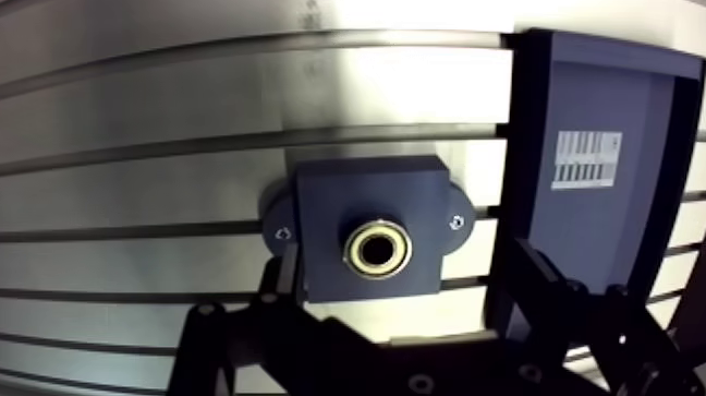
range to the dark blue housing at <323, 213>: 0.205 metres.
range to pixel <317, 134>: 0.217 metres.
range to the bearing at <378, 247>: 0.212 metres.
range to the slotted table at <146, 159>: 0.210 metres.
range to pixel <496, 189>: 0.235 metres.
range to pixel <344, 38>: 0.201 metres.
